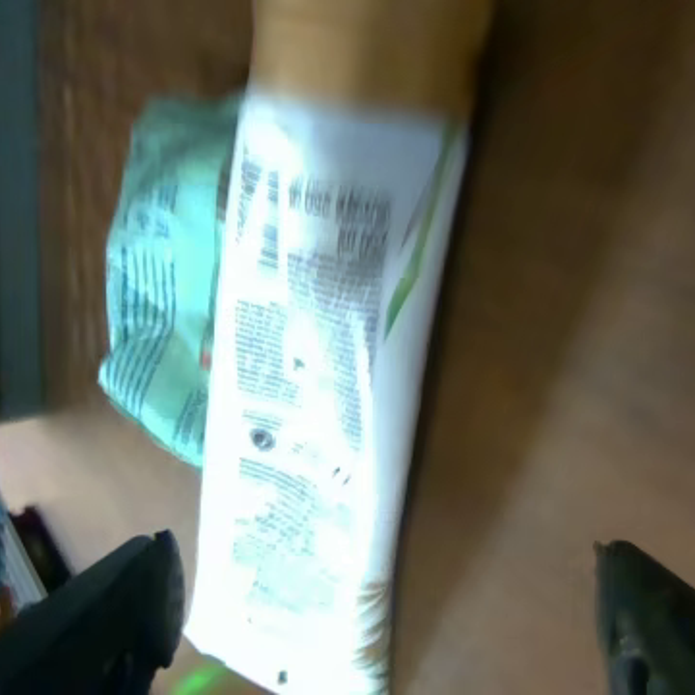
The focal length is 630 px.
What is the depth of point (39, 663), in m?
0.062
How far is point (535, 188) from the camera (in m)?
0.137
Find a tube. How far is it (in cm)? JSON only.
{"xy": [348, 165], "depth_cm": 12.7}
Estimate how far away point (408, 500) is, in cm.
17.9
